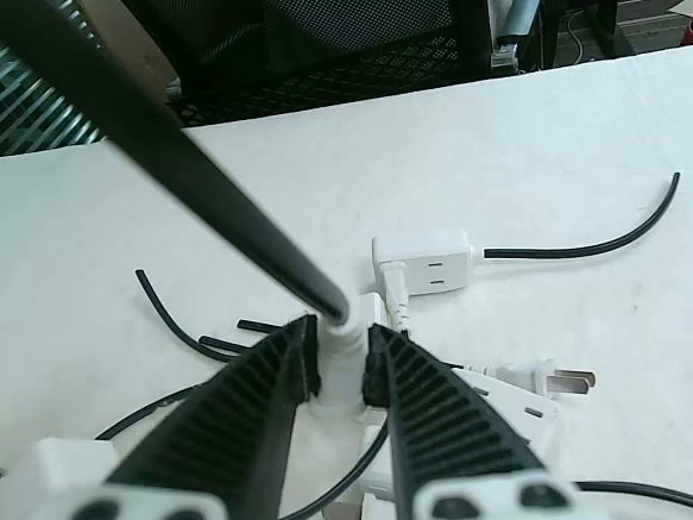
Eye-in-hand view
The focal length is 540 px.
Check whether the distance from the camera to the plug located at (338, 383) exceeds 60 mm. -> Yes.
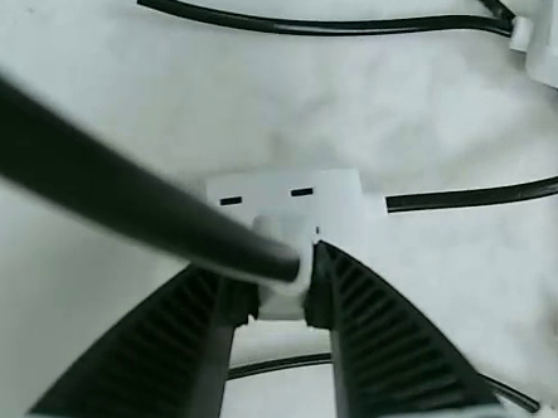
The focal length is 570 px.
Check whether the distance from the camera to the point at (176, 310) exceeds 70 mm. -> Yes.
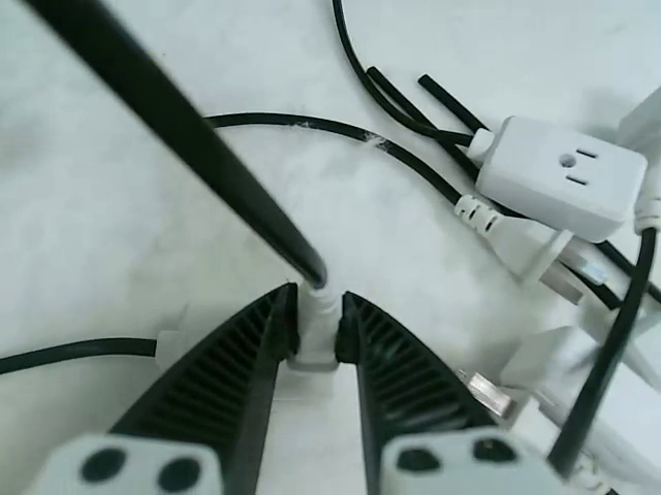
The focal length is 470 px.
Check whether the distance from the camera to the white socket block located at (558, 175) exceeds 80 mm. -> Yes.
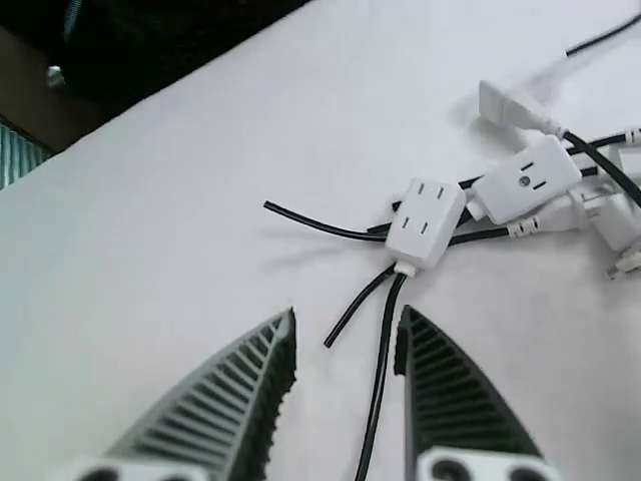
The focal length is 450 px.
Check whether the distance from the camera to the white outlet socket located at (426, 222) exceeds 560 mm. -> No.
